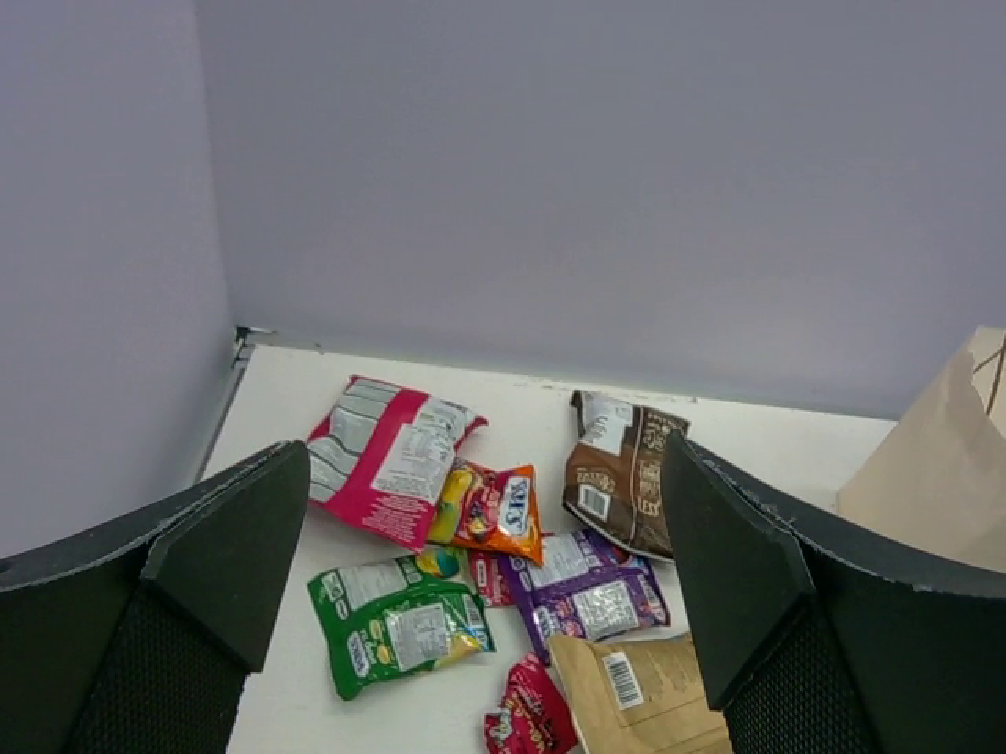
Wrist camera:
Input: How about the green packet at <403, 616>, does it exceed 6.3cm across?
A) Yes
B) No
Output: A
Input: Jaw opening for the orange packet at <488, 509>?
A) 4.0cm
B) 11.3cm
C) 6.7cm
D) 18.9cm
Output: B
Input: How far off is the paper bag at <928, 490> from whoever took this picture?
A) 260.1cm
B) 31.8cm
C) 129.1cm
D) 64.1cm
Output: D
